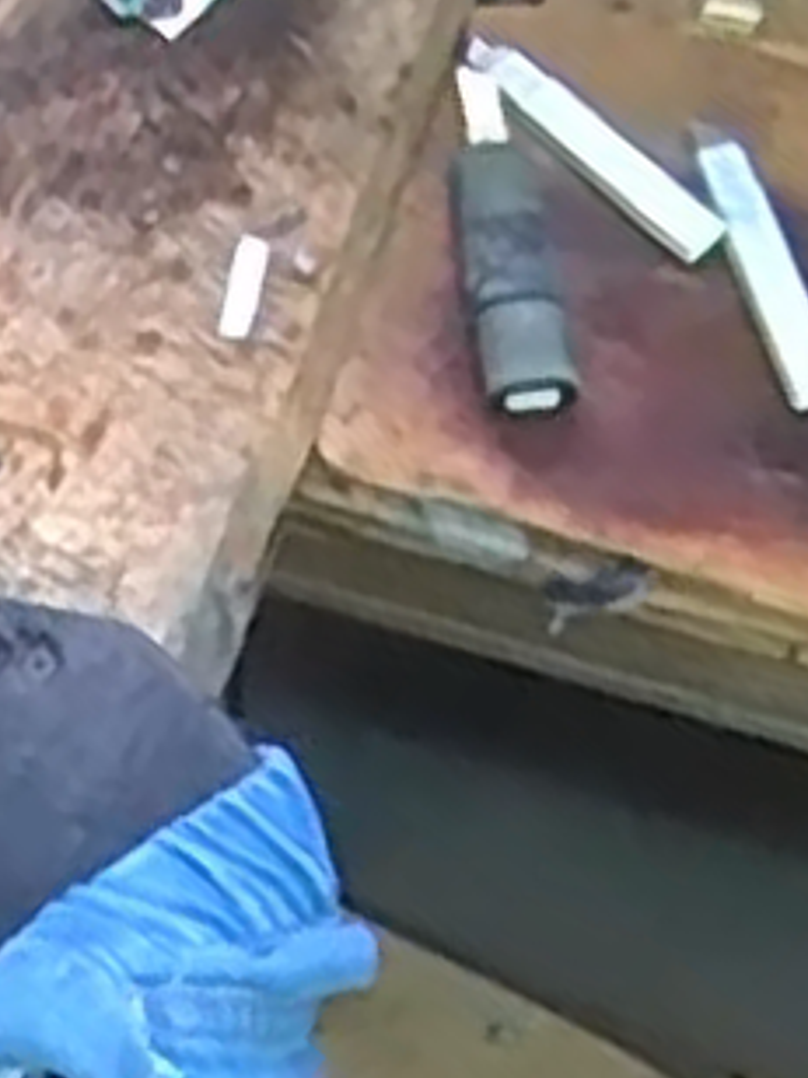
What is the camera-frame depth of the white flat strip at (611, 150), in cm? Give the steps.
Opposite edges: (470, 41), (712, 252)
Real size parallel to the image plane ≈ 9.3 cm
Size in the image = √((712 - 470)² + (252 - 41)²) = 321 px
Focal length ≈ 2160 px
Distance = focal length · real size / size in the image = 2160 · 9.3 / 321 = 62.6 cm
